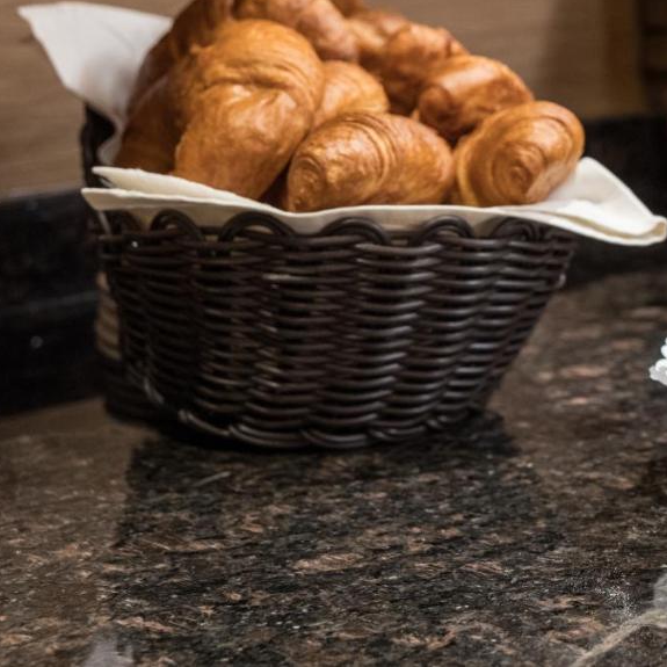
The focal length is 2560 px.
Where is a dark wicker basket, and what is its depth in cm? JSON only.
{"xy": [323, 319], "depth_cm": 121.5}
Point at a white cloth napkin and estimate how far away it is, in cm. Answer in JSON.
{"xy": [109, 86], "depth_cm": 138.1}
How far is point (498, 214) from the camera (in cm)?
123.3
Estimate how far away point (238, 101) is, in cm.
122.7
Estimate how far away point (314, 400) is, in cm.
124.2
